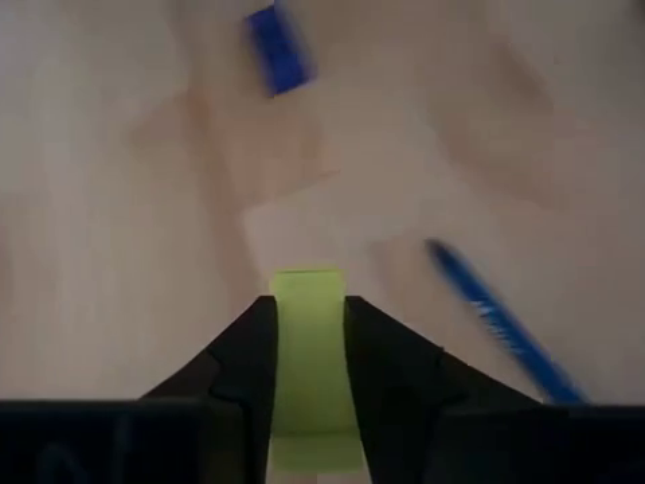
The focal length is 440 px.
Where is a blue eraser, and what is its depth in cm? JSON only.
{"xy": [284, 67], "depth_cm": 21.0}
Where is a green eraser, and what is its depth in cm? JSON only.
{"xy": [317, 448], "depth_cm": 9.1}
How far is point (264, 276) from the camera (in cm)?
18.4
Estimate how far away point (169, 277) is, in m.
0.19
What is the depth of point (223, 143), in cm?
21.1
